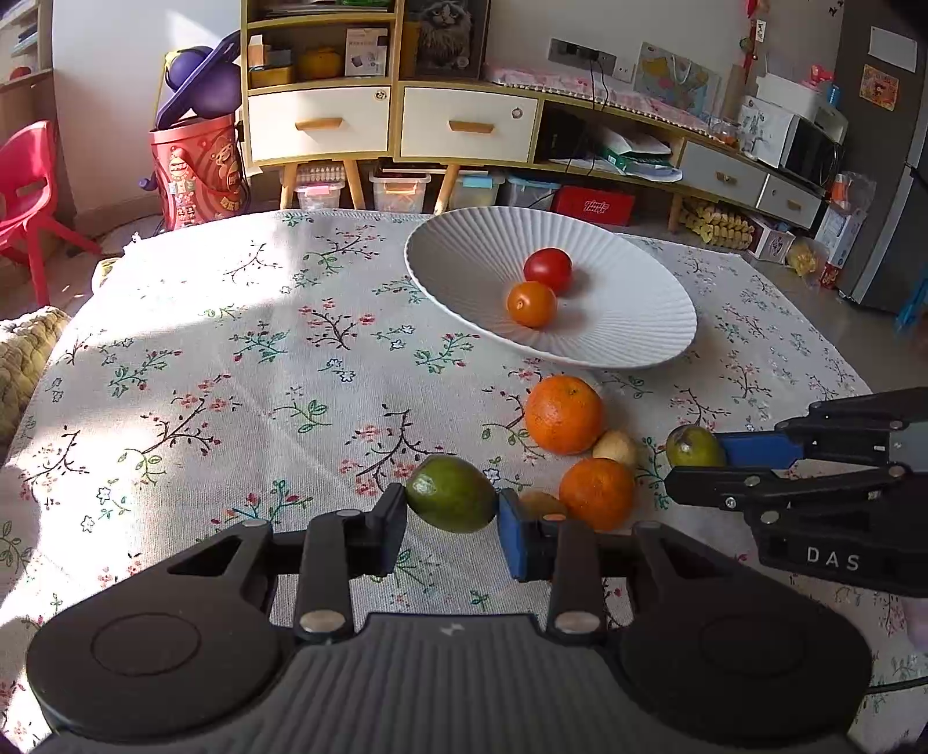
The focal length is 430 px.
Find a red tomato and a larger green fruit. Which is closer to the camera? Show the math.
Red tomato: at (549, 265), depth ≈ 30.7 cm
Larger green fruit: at (446, 490), depth ≈ 14.3 cm
Comparison: 14.3 < 30.7
Closer: larger green fruit
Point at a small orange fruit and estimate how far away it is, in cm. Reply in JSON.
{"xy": [597, 488], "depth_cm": 18.1}
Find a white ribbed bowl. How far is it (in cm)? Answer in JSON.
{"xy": [626, 312], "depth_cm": 30.1}
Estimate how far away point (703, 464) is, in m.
0.17
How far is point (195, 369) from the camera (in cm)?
23.5
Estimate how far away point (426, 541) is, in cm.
18.3
